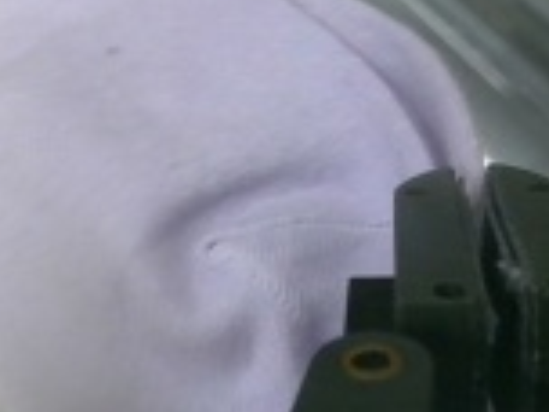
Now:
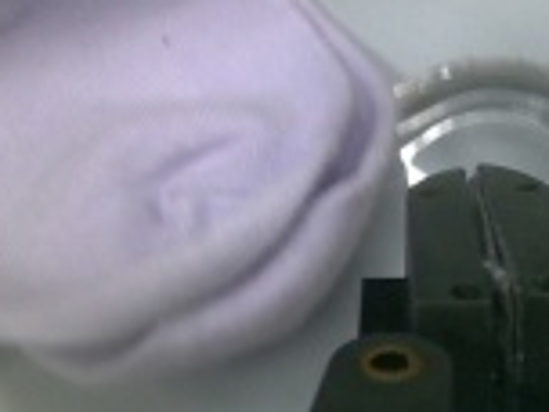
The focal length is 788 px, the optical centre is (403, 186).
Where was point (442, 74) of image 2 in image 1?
out of view
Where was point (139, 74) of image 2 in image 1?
out of view
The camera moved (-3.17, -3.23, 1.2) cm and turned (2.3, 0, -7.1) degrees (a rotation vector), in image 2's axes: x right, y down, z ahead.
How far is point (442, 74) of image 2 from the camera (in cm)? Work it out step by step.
Same point in image 1: out of view, so can't triangulate
Estimated depth ≈ 16.8 cm
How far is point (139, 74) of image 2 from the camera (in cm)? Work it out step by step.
Same point in image 1: out of view, so can't triangulate
Estimated depth ≈ 15.5 cm
